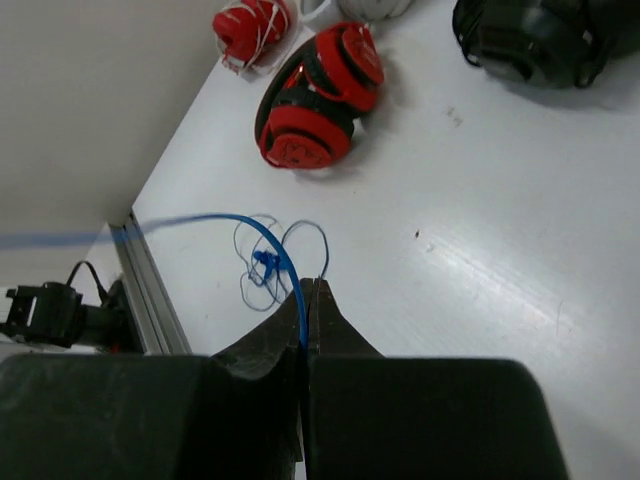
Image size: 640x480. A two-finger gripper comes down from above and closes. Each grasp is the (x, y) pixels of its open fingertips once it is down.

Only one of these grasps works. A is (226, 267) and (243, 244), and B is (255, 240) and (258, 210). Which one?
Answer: B

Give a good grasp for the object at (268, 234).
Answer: [[258, 238], [268, 216]]

